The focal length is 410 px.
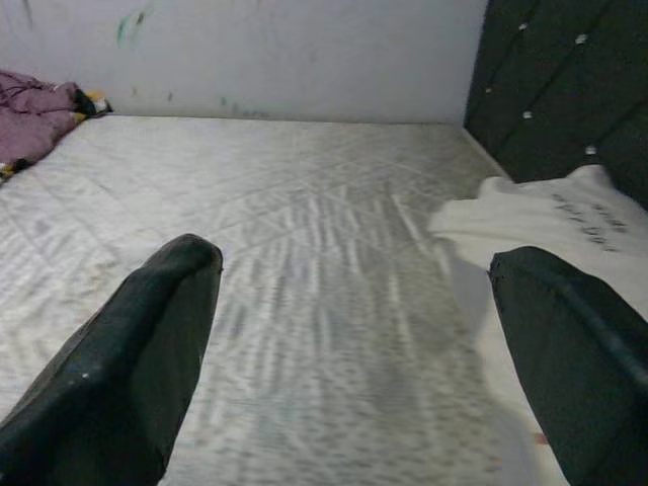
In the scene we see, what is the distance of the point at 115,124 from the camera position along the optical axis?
53.10 inches

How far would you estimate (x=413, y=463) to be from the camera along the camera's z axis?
1.493 ft

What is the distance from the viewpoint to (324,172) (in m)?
1.081

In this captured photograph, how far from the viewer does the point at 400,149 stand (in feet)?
4.039

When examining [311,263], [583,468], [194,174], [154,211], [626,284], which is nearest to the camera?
[583,468]

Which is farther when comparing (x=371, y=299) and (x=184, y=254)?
(x=371, y=299)

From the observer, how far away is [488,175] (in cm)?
109.0

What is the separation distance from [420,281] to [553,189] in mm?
260

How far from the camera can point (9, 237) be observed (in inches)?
31.29

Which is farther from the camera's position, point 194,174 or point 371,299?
point 194,174

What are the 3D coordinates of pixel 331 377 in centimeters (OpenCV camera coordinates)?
(0.8, 18.5, 54.5)

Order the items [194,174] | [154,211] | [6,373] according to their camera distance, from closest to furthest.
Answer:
[6,373] → [154,211] → [194,174]

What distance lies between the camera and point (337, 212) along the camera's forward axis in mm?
912

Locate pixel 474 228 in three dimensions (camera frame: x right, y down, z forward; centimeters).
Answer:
(23.9, -1.6, 65.6)

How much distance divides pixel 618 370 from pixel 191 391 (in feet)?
0.251

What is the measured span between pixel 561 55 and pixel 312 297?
0.735 metres

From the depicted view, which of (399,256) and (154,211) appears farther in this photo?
(154,211)

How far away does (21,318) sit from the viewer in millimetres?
618

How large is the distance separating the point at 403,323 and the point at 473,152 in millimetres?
770

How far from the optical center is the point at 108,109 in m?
1.427

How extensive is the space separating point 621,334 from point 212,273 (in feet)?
0.256

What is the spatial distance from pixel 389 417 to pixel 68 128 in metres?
1.288

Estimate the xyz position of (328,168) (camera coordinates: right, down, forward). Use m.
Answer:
(0.009, -0.186, 1.100)
